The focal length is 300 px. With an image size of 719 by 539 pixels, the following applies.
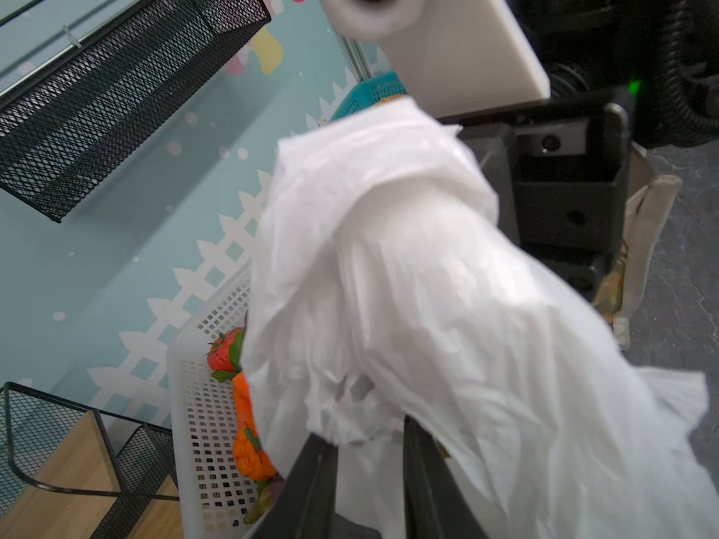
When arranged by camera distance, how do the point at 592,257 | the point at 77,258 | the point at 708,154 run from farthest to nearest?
the point at 77,258, the point at 708,154, the point at 592,257

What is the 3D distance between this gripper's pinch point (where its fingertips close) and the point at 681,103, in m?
0.186

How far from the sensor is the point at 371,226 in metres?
0.064

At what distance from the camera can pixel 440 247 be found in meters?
0.061

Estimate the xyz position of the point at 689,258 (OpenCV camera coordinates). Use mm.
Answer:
(359, -11, 315)

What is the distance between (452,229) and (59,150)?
0.545 metres

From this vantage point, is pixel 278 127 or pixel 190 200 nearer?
pixel 190 200

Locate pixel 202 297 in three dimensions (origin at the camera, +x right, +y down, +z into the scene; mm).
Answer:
(-299, 48, 588)

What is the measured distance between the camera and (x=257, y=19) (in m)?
0.431

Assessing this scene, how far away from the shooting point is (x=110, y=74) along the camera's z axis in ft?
1.367

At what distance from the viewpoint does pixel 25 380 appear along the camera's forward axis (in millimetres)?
432

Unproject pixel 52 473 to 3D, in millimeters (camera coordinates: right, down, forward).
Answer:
(-339, 210, 351)

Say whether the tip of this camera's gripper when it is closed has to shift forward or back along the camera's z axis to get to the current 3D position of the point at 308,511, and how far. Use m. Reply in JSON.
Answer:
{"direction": "back", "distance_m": 0.034}

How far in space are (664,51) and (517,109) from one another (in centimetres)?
8.3

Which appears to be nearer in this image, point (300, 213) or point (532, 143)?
point (300, 213)

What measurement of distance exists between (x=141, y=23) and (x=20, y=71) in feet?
0.512

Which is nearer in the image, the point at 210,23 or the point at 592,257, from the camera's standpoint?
the point at 592,257

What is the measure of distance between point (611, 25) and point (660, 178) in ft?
0.274

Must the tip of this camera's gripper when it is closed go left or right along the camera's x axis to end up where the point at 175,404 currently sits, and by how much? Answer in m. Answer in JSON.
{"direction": "left", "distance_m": 0.245}

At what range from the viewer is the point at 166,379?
56.2cm

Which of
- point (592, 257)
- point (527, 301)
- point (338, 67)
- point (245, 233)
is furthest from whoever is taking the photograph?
point (338, 67)

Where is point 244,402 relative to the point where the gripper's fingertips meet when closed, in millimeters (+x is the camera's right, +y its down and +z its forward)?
(-169, 132, 354)

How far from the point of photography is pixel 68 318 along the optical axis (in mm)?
453

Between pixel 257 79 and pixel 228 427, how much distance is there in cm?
59.0

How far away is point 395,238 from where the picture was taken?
62 mm

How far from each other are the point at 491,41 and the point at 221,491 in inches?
17.32

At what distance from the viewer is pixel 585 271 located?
4.14 inches
